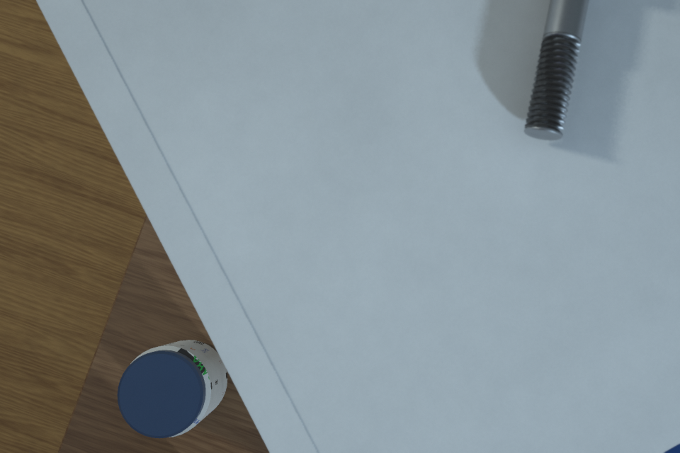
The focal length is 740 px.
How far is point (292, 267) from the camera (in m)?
0.233
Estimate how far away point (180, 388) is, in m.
0.557
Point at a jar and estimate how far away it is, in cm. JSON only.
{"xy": [171, 388], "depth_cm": 55.7}
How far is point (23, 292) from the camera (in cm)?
147.5
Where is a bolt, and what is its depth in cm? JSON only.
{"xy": [556, 69], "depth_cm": 22.5}
